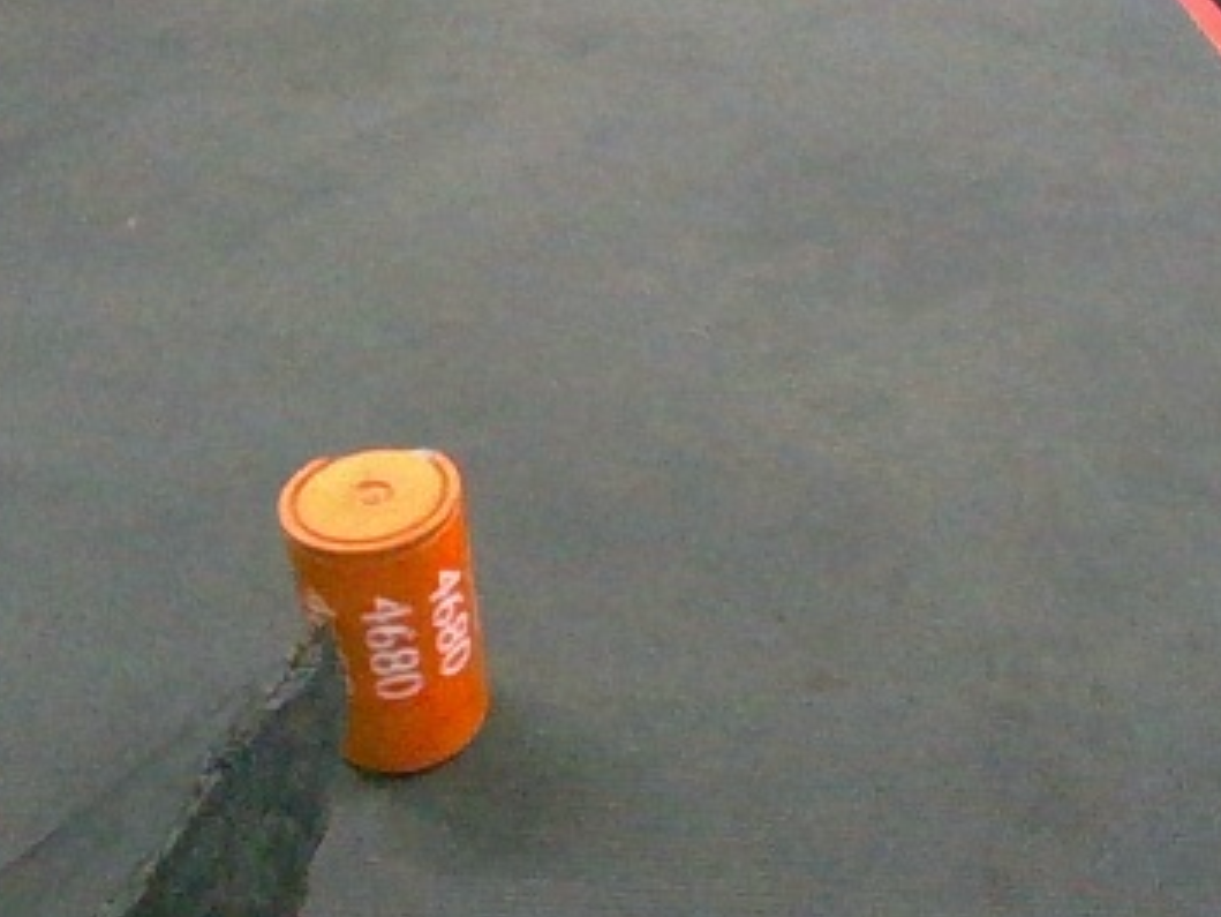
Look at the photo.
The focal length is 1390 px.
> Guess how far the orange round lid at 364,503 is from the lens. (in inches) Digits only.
13.6
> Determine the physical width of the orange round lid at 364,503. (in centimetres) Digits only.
4.2
